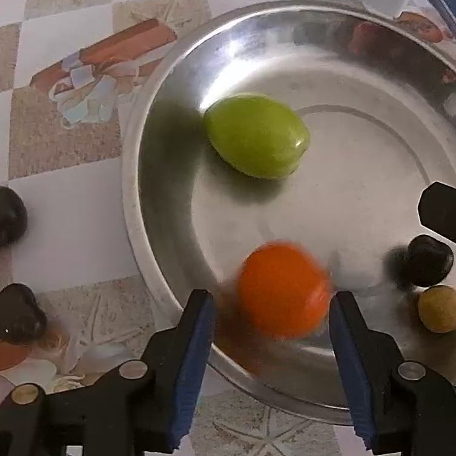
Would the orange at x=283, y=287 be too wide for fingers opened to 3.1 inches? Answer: No.
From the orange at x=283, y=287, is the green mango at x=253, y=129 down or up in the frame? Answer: up
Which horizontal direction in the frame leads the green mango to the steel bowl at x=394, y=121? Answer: right
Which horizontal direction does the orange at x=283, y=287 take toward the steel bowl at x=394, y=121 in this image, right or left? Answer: right
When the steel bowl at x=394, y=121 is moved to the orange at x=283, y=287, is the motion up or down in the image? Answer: down
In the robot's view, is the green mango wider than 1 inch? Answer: Yes.
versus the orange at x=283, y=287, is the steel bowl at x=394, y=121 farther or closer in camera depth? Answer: farther
